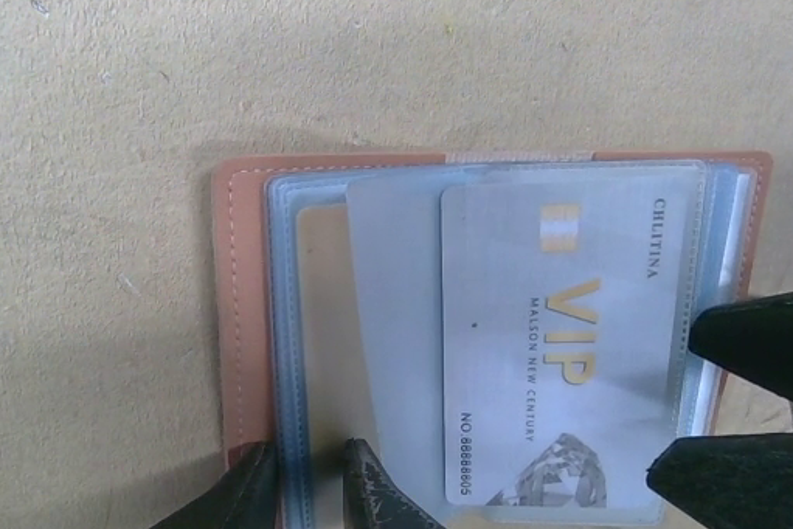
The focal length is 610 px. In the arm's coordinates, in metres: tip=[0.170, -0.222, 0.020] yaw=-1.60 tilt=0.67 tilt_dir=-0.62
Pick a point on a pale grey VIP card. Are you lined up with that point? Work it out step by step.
Pale grey VIP card: at (568, 346)
Where the gripper would land if lowered straight down: (309, 452)
Gap right in the picture ≈ 0.066 m
Gap up in the picture ≈ 0.023 m
Picture right, in the arm's axes = (cos(yaw), sin(yaw)) = (cos(-1.60), sin(-1.60)) = (-0.029, -1.000)
Picture up, in the arm's axes = (-sin(yaw), cos(yaw)) = (1.000, -0.029)
Move = gap right × picture right + gap up × picture up = 0.066 × (-0.029, -1.000) + 0.023 × (1.000, -0.029) = (0.021, -0.067) m
Target = tip + move = (0.170, -0.222) + (0.021, -0.067) = (0.191, -0.289) m
Distance to move = √(0.021² + (-0.067)²) = 0.070 m
Lined up (within 0.02 m)? 0.070 ≥ 0.02, so no
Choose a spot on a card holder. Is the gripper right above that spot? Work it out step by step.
Card holder: at (245, 300)
Where the gripper would land if lowered straight down: (309, 452)
Gap right in the picture ≈ -0.013 m
Gap up in the picture ≈ 0.038 m
Picture right, in the arm's axes = (cos(yaw), sin(yaw)) = (cos(-1.60), sin(-1.60)) = (-0.029, -1.000)
Picture up, in the arm's axes = (-sin(yaw), cos(yaw)) = (1.000, -0.029)
Move = gap right × picture right + gap up × picture up = -0.013 × (-0.029, -1.000) + 0.038 × (1.000, -0.029) = (0.038, 0.012) m
Target = tip + move = (0.170, -0.222) + (0.038, 0.012) = (0.208, -0.210) m
Distance to move = √(0.038² + 0.012²) = 0.040 m
Lined up (within 0.02 m)? 0.040 ≥ 0.02, so no
